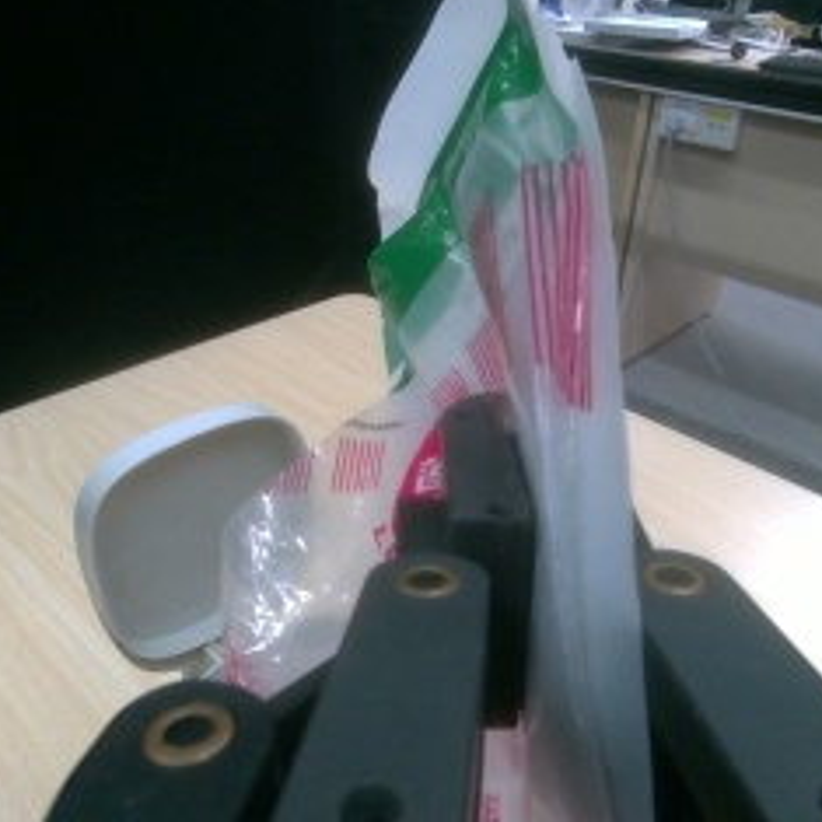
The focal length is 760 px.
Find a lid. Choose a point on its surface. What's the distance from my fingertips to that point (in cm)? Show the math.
Where the fingertips would meet: at (491, 460), depth: about 11.2 cm
Lid: at (162, 494), depth: about 21.5 cm
Ahead = object depth - fingertip depth = 21.5 - 11.2 = 10.3 cm
Right of the fingertips: about -8.5 cm
Down from the fingertips: about 1.7 cm
Distance = sqrt(ahead^2 + right^2 + down^2) = sqrt(10.3^2 + (-8.5)^2 + 1.7^2) = 13.5 cm
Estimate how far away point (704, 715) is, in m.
0.06
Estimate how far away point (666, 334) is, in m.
2.12
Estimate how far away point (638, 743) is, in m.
0.07
